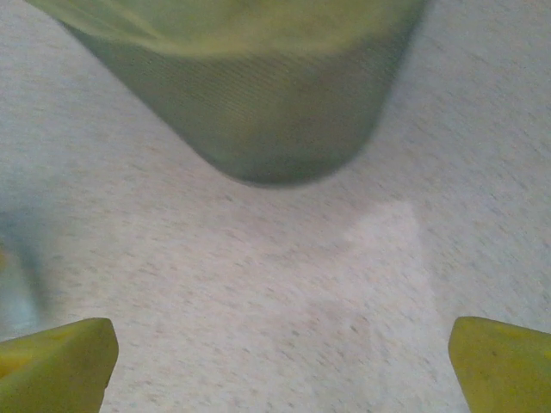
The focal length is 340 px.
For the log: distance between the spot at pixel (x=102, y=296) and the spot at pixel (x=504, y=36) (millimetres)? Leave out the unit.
489
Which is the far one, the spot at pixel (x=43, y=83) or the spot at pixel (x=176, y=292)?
spot at pixel (x=43, y=83)
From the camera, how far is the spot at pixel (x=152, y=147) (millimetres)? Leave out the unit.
368
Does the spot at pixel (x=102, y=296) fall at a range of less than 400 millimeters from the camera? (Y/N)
Y.
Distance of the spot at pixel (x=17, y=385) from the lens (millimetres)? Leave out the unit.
61
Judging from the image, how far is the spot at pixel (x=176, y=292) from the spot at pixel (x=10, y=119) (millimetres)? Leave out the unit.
309
